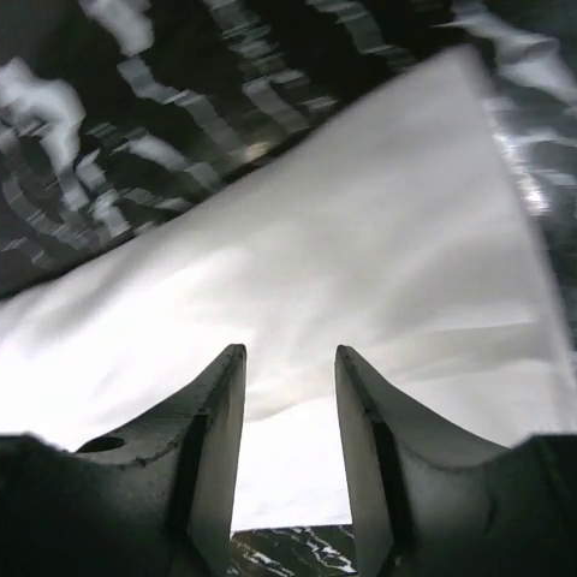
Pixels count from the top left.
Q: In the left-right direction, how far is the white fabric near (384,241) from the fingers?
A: right by 35 millimetres
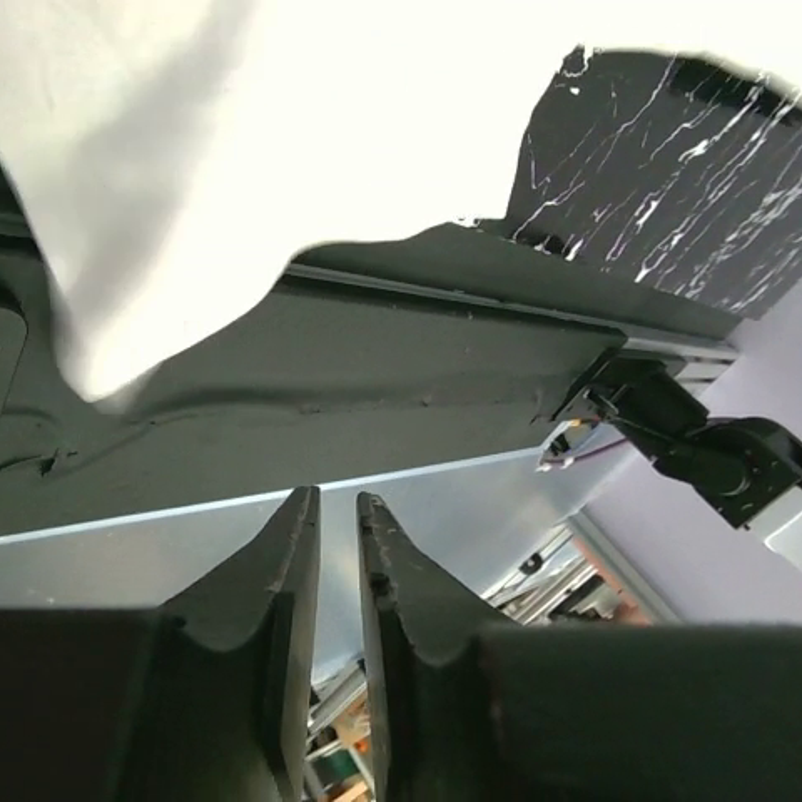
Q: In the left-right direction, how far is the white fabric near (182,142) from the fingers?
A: left by 42 millimetres
